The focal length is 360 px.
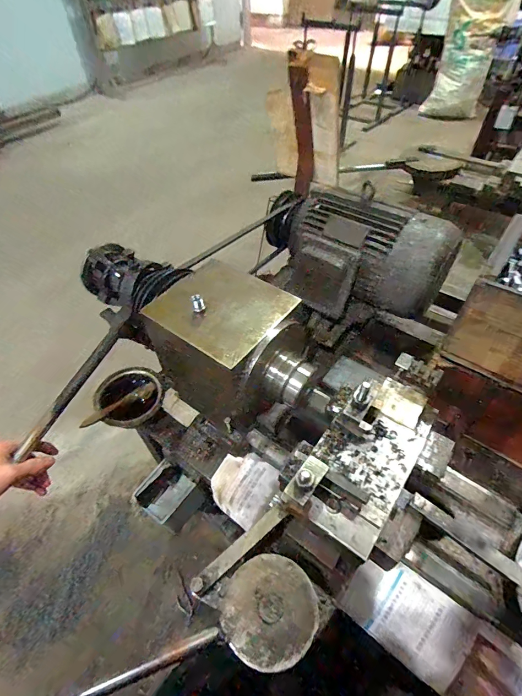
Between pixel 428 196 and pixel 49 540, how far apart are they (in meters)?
1.79

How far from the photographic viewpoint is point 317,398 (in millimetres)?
636

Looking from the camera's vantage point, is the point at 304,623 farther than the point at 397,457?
No

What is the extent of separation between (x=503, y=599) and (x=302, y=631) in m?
0.26

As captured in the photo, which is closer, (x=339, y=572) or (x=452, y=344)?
(x=339, y=572)

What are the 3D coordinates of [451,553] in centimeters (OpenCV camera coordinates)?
(25.1, 27.0, 46.8)

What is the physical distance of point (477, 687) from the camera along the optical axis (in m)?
0.45

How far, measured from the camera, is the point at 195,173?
0.90 meters

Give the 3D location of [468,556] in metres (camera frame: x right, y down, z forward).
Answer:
(0.271, 0.272, 0.465)

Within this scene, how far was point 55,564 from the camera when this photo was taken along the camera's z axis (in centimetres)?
121.6

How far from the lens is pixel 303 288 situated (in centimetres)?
76.2

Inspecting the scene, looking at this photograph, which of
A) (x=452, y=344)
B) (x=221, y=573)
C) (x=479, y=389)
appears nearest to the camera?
(x=221, y=573)

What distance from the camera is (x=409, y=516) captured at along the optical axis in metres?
0.46

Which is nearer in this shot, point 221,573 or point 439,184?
point 221,573

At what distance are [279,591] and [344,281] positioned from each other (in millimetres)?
538

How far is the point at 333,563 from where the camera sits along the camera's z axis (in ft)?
1.39

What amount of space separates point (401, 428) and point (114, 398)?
20.91 inches

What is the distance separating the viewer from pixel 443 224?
0.63 metres

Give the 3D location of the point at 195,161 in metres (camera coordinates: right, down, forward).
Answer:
(-0.162, -0.463, 0.884)

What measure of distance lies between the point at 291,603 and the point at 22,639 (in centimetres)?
122.8

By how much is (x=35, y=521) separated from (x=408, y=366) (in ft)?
4.53

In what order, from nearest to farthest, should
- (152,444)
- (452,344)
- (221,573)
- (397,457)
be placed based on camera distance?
(221,573) → (397,457) → (452,344) → (152,444)

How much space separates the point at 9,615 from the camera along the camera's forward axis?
3.691 ft
